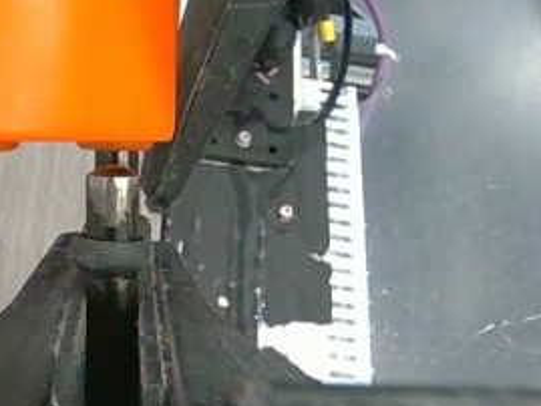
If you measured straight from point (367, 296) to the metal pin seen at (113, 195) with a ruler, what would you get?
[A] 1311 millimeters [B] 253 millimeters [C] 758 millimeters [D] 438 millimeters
[D]
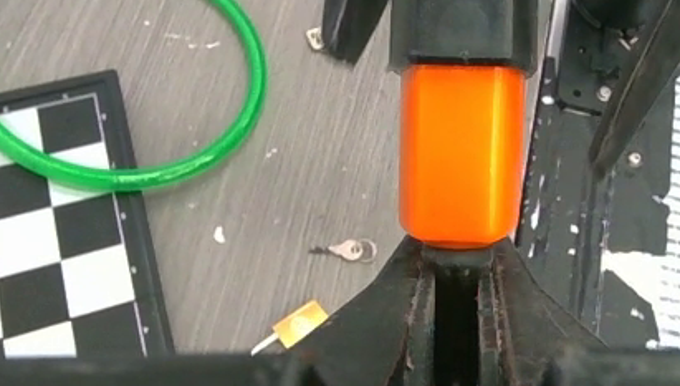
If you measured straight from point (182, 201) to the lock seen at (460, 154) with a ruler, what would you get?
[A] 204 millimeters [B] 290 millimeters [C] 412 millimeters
[C]
